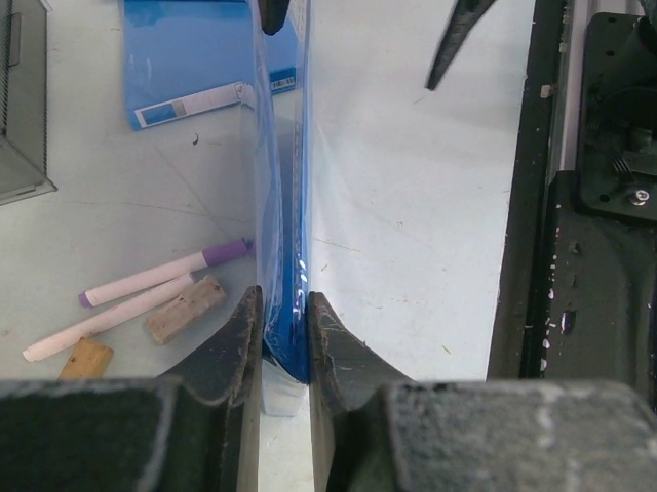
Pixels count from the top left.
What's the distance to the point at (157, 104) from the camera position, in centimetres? Roughly 36.1 cm.
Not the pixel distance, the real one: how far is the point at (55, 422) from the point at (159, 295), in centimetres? Roughly 28.2 cm.
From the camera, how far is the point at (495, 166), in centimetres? Roughly 33.9 cm.
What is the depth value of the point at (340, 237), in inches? Roughly 12.5 in.
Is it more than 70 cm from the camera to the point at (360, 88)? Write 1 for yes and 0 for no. 0
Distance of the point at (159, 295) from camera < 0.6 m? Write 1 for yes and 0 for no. 1
